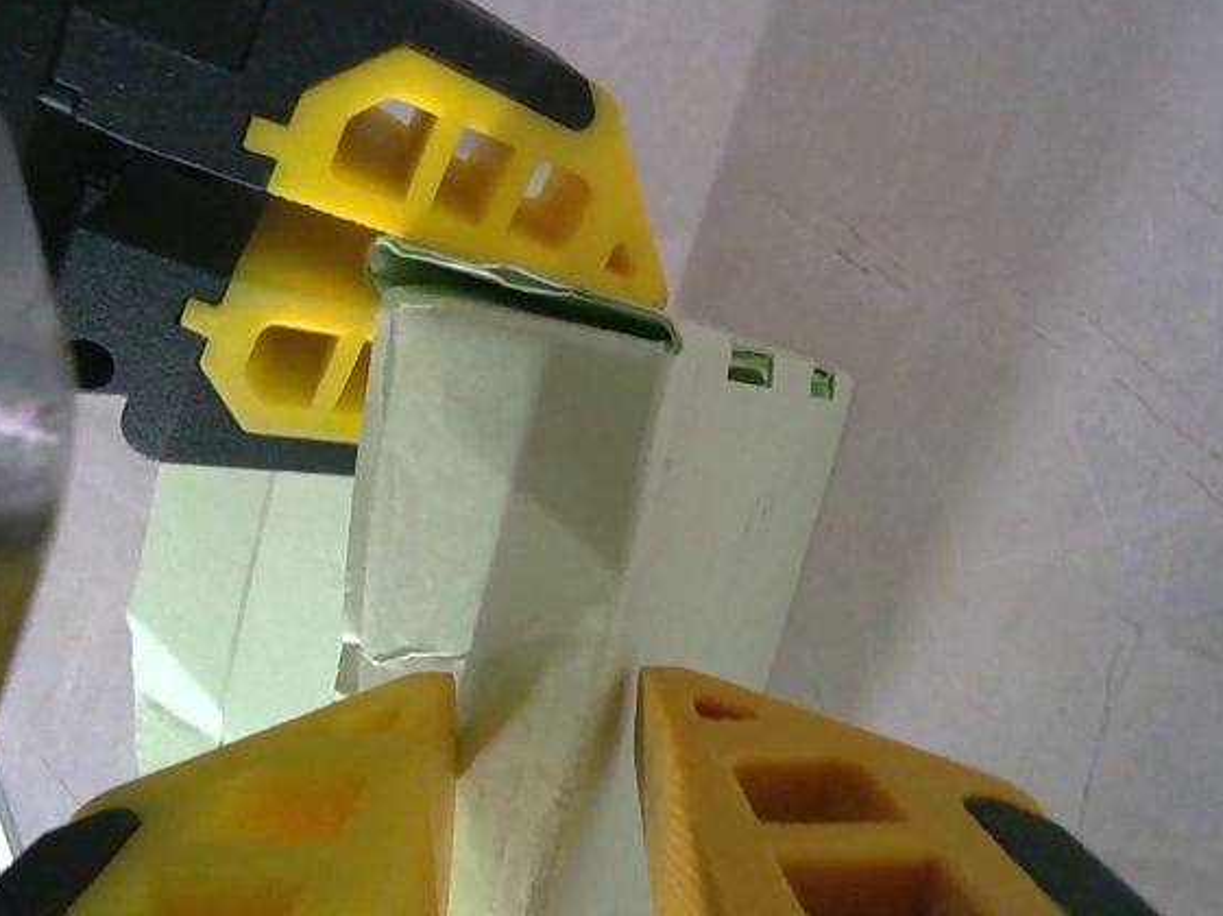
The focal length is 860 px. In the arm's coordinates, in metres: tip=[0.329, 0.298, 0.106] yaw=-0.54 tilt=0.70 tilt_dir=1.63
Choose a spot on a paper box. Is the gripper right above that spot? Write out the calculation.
Paper box: at (502, 500)
Spot straight below the gripper: (548, 718)
Gap right in the picture ≈ -0.003 m
Gap up in the picture ≈ 0.024 m
Picture right, in the arm's axes = (cos(yaw), sin(yaw)) = (cos(-0.54), sin(-0.54)) = (0.858, -0.514)
Picture up, in the arm's axes = (-sin(yaw), cos(yaw)) = (0.514, 0.858)
Move = gap right · picture right + gap up · picture up = -0.003 · (0.858, -0.514) + 0.024 · (0.514, 0.858) = (0.010, 0.022) m
New position = tip + move = (0.329, 0.298) + (0.010, 0.022) = (0.339, 0.320) m
Distance to move = √(0.010² + 0.022²) = 0.024 m
Lined up (within 0.02 m)? 0.024 ≥ 0.02, so no
